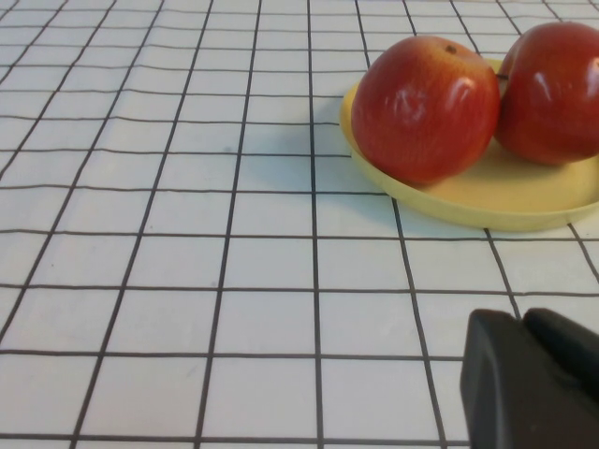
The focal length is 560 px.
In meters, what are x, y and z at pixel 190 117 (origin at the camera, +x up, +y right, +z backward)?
(0.083, -0.076, -0.409)

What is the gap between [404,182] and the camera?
0.331 meters

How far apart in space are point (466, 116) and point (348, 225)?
3.37 inches

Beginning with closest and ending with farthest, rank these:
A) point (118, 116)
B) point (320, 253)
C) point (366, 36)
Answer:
point (320, 253) → point (118, 116) → point (366, 36)

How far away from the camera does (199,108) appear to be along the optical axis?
418 millimetres

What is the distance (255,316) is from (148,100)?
227 millimetres

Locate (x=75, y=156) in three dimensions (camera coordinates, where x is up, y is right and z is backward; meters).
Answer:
(0.049, -0.144, -0.372)

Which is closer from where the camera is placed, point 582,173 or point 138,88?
point 582,173

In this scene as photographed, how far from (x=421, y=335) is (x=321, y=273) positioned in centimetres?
6.0

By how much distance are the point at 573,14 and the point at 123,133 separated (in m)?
0.443

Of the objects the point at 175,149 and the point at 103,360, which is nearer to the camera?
the point at 103,360

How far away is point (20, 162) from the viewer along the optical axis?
0.367 m

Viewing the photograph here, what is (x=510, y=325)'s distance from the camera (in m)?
0.102

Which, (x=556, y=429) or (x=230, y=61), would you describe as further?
(x=230, y=61)

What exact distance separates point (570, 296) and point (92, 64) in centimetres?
39.5

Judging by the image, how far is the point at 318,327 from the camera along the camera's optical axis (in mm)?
268

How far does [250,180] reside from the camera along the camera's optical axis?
353 millimetres

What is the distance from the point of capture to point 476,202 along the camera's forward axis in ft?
1.092

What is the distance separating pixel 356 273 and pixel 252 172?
0.106 m

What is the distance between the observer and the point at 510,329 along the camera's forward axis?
0.101 metres

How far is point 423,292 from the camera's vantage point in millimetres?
284

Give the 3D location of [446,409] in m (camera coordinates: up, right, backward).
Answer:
(-0.074, 0.063, -0.236)

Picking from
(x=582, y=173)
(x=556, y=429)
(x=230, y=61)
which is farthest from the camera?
(x=230, y=61)
